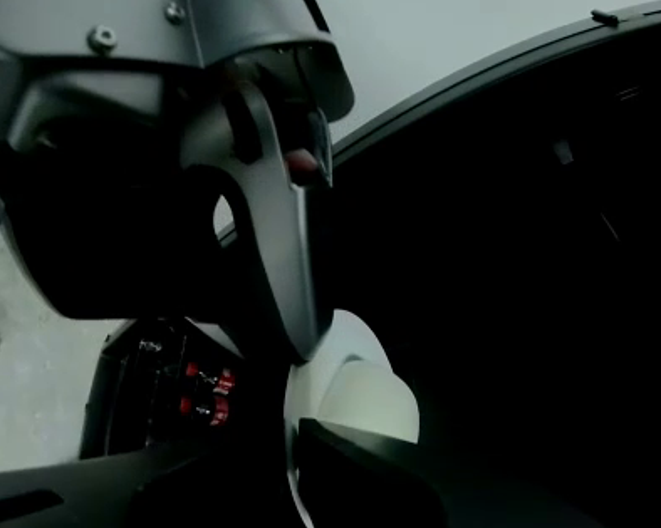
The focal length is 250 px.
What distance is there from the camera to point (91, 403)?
387 millimetres

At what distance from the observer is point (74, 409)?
0.357m

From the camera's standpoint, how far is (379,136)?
0.158 m

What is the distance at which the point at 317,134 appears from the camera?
0.364 ft

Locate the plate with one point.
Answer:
(354,383)
